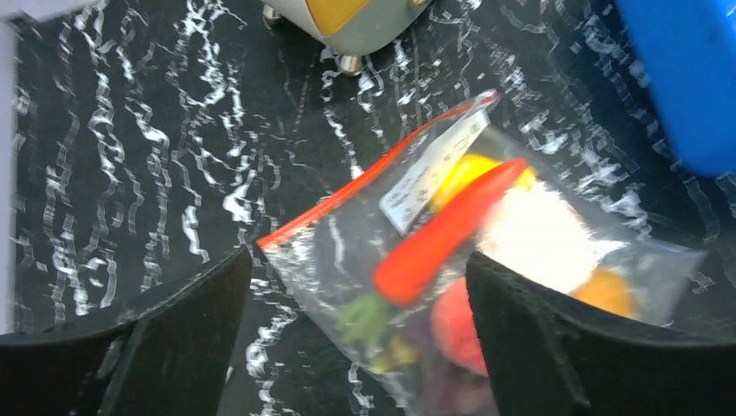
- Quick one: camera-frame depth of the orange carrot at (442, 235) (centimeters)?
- 28.2 cm or so.
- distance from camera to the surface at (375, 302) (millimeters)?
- Approximately 317 mm.
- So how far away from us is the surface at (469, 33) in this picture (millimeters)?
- The camera is 406 mm from the surface at (469, 33).
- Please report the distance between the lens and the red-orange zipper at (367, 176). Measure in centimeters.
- Roughly 36.0 cm from the viewpoint.
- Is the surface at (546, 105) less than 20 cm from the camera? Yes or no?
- no
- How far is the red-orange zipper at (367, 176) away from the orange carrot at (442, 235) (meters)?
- I'd say 0.108 m.
